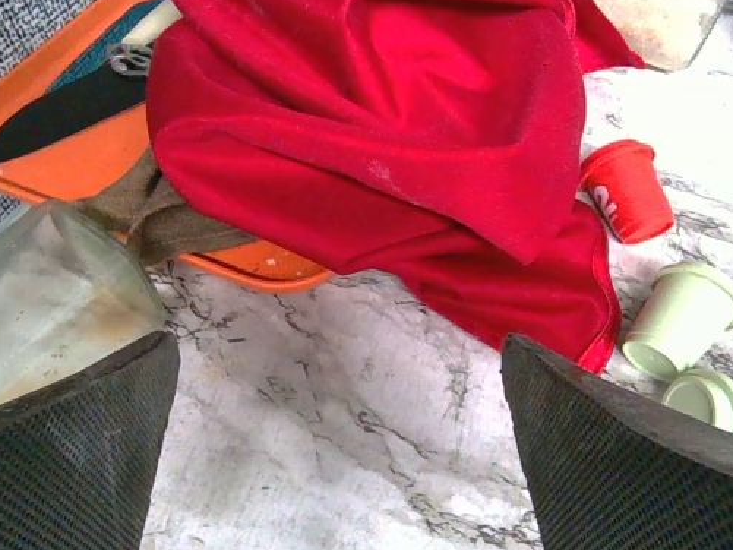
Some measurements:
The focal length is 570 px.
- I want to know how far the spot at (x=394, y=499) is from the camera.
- Around 20.6 cm
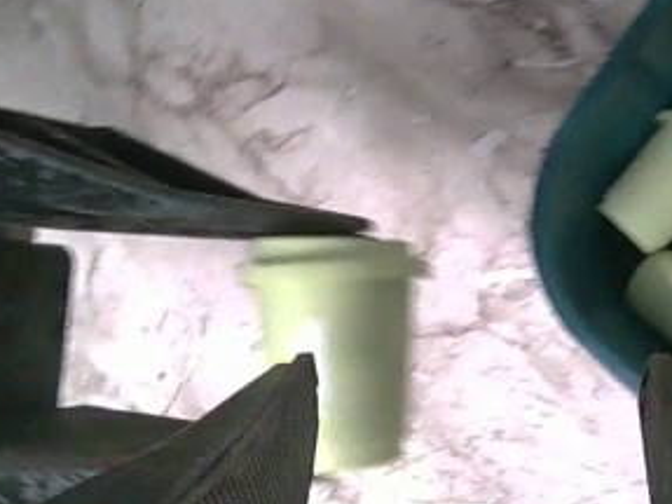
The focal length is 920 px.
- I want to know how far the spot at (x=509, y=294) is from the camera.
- Around 34.1 cm
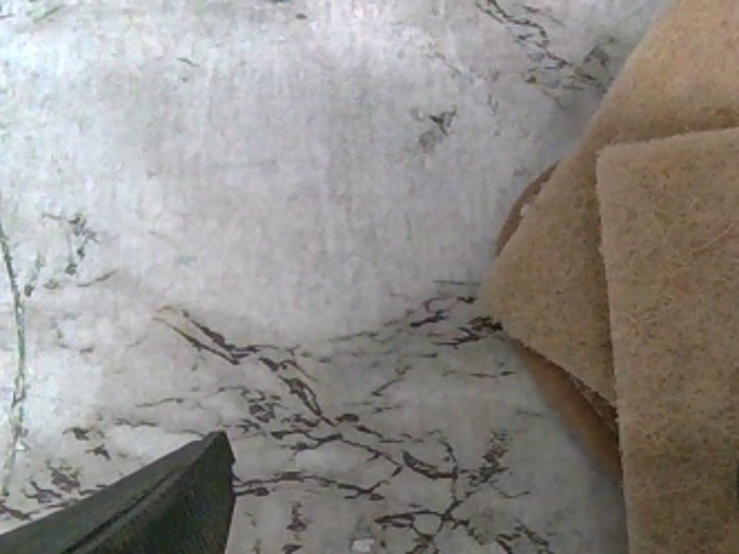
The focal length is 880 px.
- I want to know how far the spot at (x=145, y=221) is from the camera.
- Around 20.2 cm
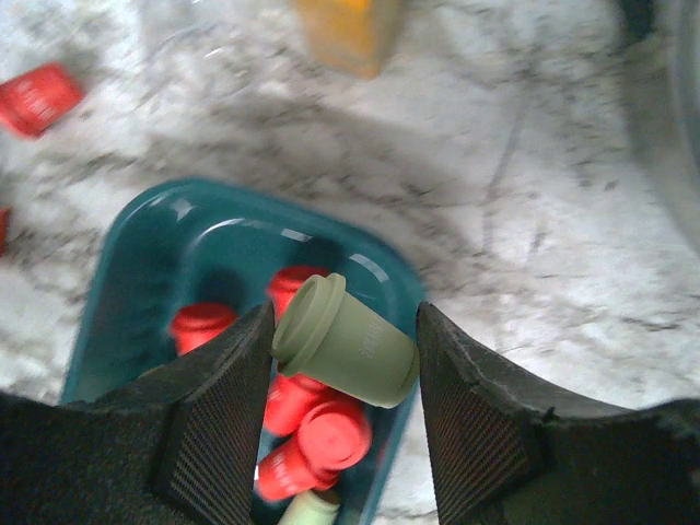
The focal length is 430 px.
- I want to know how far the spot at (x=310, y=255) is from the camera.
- Around 25.8 cm
